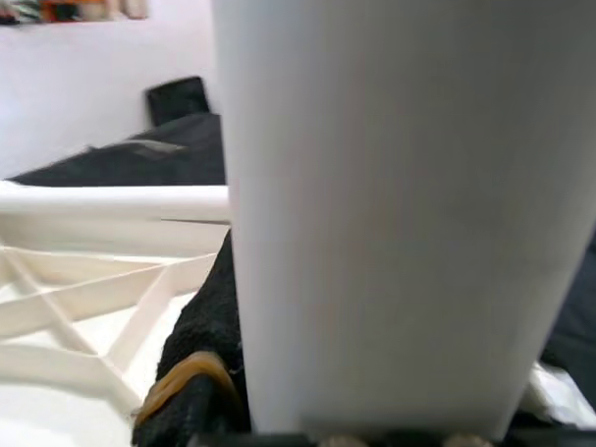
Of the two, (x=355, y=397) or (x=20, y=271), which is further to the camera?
(x=20, y=271)

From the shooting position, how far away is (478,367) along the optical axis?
6.7cm

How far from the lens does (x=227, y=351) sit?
0.070m

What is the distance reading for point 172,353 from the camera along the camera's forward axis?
0.223 ft

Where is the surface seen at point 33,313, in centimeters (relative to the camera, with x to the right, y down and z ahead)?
(-18.2, 6.2, 27.4)

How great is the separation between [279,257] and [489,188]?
0.102 feet

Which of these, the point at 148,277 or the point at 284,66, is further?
the point at 148,277

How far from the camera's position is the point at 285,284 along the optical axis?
6.2cm

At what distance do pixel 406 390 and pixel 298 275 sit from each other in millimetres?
29

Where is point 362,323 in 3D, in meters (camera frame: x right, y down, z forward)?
(0.010, 0.016, 0.061)

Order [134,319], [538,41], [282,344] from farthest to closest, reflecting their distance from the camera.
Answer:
[134,319]
[282,344]
[538,41]

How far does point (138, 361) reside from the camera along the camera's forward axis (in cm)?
25.0

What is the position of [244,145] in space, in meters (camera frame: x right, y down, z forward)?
(-0.008, -0.011, 0.058)

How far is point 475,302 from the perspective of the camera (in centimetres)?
6.0

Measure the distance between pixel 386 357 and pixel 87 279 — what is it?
1.040 ft

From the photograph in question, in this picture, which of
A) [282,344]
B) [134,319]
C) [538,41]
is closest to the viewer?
[538,41]

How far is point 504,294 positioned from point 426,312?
0.040 feet

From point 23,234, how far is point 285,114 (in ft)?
1.286

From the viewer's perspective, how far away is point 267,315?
0.218ft

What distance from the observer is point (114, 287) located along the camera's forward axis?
0.290m

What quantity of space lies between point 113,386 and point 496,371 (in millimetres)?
228

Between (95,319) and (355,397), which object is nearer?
(355,397)

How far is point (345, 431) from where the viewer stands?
0.071 metres
